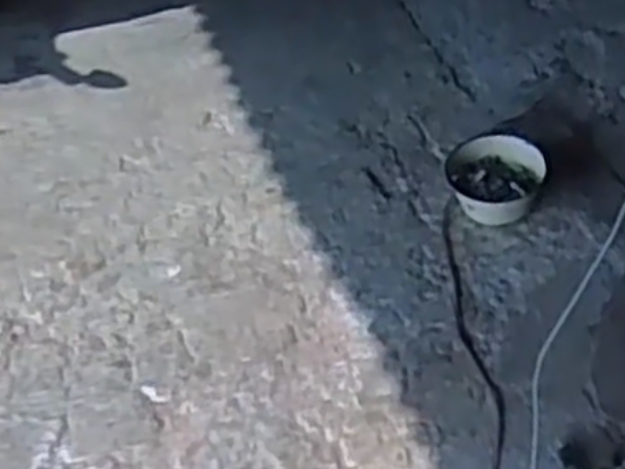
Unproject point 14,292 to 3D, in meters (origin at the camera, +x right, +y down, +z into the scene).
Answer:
(-0.494, 0.096, 1.885)

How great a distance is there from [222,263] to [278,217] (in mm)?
135

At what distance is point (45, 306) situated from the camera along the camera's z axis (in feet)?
6.094

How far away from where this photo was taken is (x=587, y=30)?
225.2 centimetres

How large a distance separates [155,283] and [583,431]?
0.777 m

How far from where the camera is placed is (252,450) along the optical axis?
162.7cm

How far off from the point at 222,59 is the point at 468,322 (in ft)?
2.897

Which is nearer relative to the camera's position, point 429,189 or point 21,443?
point 21,443

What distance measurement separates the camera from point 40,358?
5.833 ft

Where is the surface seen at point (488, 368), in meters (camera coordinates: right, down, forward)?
(0.280, 0.214, 1.654)

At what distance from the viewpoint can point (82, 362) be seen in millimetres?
1766

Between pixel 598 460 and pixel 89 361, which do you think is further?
pixel 89 361

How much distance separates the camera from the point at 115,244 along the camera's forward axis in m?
1.941

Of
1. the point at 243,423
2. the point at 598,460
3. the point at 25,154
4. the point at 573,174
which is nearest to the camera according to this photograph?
the point at 598,460

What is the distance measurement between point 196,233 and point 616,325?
2.513 ft

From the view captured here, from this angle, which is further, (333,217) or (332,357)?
(333,217)

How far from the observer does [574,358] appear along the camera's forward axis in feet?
5.422

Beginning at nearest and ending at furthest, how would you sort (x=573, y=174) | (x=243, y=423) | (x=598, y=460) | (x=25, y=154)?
(x=598, y=460), (x=243, y=423), (x=573, y=174), (x=25, y=154)

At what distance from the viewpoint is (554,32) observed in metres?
2.255

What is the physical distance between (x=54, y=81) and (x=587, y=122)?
1.105m

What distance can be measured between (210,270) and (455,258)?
428mm

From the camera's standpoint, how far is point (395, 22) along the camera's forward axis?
7.608 feet

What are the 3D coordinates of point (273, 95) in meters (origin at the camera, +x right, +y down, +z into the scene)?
(-0.078, -0.287, 2.173)
